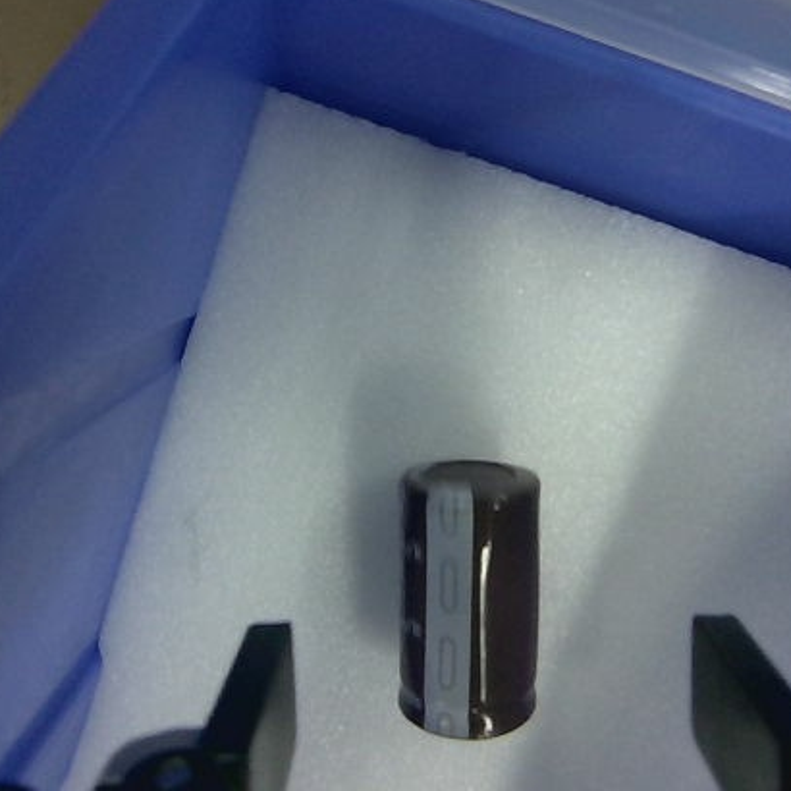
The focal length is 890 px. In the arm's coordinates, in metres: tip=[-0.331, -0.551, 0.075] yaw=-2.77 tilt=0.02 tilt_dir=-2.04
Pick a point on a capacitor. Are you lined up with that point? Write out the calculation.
Capacitor: at (467, 510)
Going straight down, the gripper lands at: (479, 602)
Offset right in the image ≈ -0.002 m
Offset up in the image ≈ 0.020 m
Image right, in the arm's axes = (cos(yaw), sin(yaw)) = (cos(-2.77), sin(-2.77)) = (-0.932, -0.363)
Image up, in the arm's axes = (-sin(yaw), cos(yaw)) = (0.363, -0.932)
Move = offset right × image right + offset up × image up = -0.002 × (-0.932, -0.363) + 0.020 × (0.363, -0.932) = (0.009, -0.018) m
Target = tip + move = (-0.331, -0.551) + (0.009, -0.018) = (-0.322, -0.569) m
Distance to move = √(0.009² + (-0.018)²) = 0.02012 m
Lined up (within 0.02 m)? 0.02012 ≥ 0.02, so no
